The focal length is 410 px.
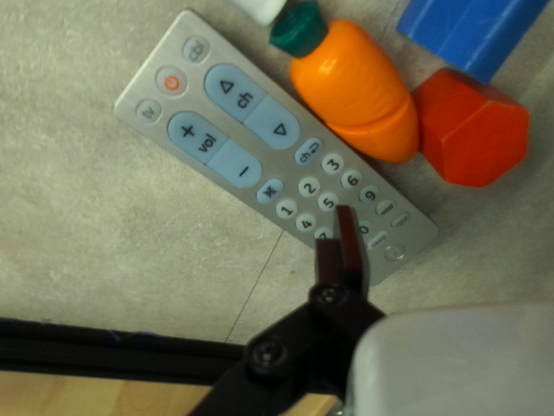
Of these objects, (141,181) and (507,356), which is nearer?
(507,356)

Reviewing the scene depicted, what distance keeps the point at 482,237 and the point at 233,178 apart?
16.6 centimetres

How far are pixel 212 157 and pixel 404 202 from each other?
3.49 inches

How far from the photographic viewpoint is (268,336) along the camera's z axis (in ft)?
0.329

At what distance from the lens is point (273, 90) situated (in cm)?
15.3

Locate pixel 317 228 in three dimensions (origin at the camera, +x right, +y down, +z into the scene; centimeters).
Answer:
(1.9, 0.9, 19.0)

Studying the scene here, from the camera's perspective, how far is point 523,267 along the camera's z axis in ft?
0.886

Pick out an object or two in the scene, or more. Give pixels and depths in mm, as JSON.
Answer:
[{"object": "remote", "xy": [225, 146], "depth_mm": 163}, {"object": "carrot", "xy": [356, 88], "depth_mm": 144}]

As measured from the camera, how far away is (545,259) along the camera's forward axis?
26.9cm

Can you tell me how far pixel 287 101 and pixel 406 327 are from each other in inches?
4.07

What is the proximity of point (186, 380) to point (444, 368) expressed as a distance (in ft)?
0.719

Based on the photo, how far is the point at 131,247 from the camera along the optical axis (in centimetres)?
21.3

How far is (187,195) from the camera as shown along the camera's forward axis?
200 millimetres

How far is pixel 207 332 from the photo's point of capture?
261mm

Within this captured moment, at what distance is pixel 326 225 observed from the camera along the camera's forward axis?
0.190m

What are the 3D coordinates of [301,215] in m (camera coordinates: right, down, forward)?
(0.011, 0.003, 0.185)

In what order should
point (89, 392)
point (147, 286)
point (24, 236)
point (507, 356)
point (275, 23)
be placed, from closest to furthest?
1. point (507, 356)
2. point (275, 23)
3. point (24, 236)
4. point (147, 286)
5. point (89, 392)
